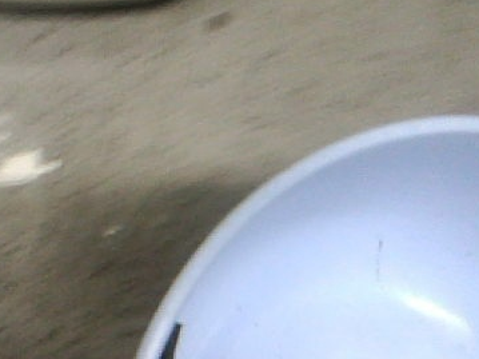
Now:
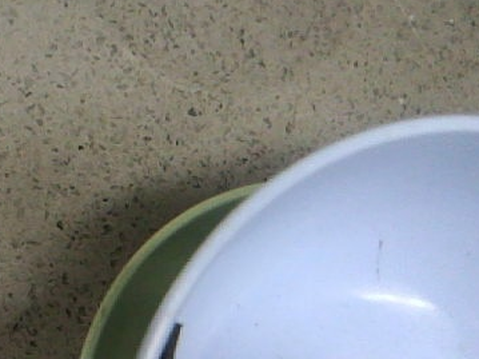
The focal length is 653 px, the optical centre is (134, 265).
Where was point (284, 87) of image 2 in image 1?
out of view
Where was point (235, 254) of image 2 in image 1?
moved
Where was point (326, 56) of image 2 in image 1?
out of view
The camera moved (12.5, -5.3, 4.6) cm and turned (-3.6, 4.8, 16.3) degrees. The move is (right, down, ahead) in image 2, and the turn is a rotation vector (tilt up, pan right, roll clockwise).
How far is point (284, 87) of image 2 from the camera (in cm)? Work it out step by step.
Match in image 1: out of view, so can't triangulate
Estimated depth: about 25.5 cm
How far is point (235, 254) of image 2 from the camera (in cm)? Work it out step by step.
Match in image 1: it moved, so can't triangulate
Estimated depth: about 14.2 cm
